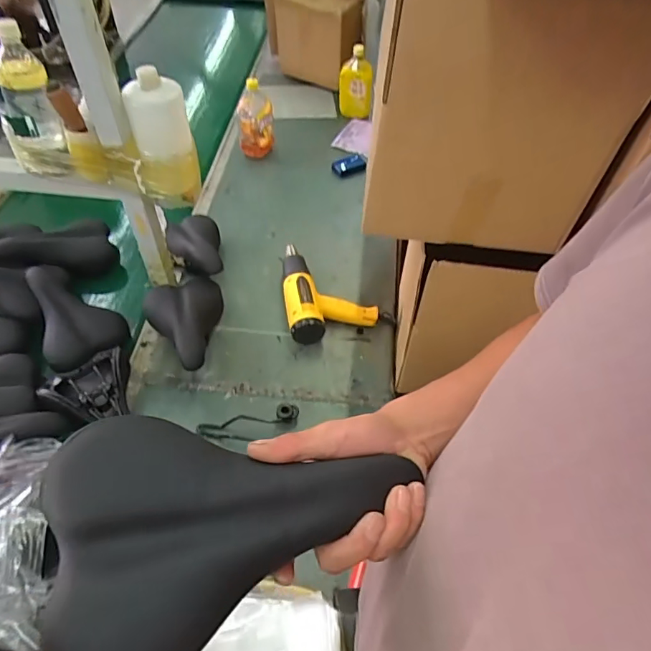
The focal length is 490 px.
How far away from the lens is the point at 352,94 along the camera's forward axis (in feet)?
5.045

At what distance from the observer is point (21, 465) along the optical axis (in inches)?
31.06

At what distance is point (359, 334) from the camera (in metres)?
1.052

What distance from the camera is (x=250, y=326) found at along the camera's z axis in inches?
42.22

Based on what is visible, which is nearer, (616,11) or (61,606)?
(61,606)

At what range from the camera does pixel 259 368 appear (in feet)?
3.275

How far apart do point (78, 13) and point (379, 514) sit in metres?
0.766

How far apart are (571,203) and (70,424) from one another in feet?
2.859

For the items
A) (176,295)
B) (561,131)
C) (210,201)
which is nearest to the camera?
(561,131)

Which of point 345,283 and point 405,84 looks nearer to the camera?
point 405,84

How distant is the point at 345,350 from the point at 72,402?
1.742 feet

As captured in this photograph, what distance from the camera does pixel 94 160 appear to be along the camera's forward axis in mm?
852

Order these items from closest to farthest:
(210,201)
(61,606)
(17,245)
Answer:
(61,606) < (17,245) < (210,201)

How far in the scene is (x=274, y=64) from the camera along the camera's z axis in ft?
6.464

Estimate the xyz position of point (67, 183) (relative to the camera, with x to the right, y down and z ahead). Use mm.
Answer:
(-471, -259, 912)

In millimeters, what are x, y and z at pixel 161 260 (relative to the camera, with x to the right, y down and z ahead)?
(-346, -135, 1045)

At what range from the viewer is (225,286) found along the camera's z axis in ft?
3.694

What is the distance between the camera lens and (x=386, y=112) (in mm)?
602

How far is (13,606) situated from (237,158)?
1126mm

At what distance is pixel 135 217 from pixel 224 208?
0.390 m

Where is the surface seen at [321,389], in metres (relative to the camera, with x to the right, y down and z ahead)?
(-0.007, 0.131, 0.977)

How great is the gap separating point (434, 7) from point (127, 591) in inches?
23.38
